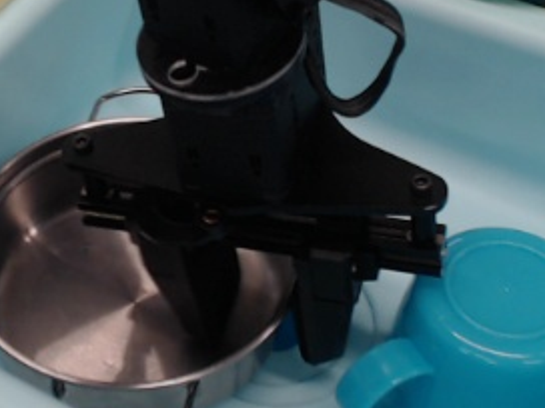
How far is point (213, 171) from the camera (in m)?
0.303
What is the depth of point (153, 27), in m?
0.279
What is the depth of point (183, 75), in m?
0.277
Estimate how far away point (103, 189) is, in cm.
33.9
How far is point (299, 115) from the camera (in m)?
0.306
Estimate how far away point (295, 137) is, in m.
0.304
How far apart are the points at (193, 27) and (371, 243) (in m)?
0.083
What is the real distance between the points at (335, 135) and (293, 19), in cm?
6.2
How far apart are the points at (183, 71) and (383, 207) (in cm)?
6.3
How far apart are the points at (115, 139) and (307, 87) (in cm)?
5.6
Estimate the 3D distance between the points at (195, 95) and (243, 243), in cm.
7.2
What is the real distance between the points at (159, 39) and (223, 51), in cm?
1.9
